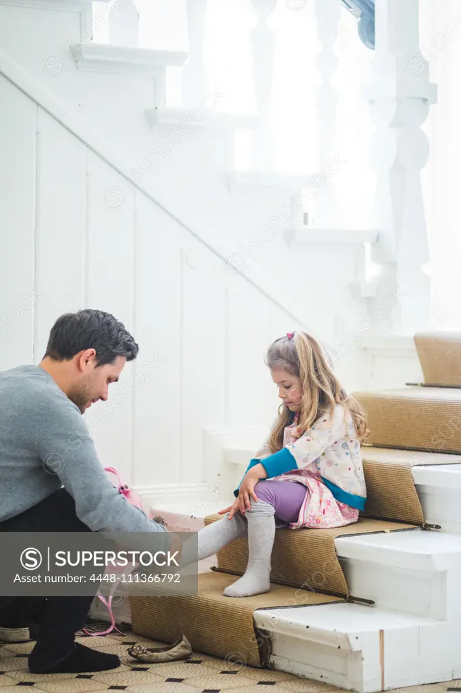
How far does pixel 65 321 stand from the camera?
396 cm

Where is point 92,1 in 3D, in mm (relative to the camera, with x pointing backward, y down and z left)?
(-5383, -1067, 426)

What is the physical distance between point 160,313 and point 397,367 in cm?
91

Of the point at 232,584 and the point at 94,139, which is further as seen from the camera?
the point at 94,139

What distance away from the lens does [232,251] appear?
580 centimetres

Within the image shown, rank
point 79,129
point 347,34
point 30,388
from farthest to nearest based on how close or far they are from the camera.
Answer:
point 347,34 → point 79,129 → point 30,388

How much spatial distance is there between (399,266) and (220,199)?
2.33 ft

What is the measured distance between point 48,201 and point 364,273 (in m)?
1.34

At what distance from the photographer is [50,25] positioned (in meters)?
5.37

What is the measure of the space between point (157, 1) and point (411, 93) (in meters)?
0.95

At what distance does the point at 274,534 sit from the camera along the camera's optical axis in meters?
4.35

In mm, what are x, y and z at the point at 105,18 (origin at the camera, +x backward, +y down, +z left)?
(-5504, -1037, 397)

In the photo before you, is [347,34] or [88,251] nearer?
[88,251]

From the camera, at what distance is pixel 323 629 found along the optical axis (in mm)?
3602

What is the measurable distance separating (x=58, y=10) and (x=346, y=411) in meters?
1.69

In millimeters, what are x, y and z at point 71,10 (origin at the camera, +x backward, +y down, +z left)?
(-5386, -1040, 493)

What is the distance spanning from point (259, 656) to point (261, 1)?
259 centimetres

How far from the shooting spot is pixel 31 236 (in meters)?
5.28

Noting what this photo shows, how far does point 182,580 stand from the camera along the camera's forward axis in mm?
4432

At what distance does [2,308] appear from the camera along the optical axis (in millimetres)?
5166

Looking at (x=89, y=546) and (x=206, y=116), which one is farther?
(x=206, y=116)

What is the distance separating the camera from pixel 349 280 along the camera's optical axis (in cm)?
617

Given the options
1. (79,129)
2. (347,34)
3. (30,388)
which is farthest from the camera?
(347,34)
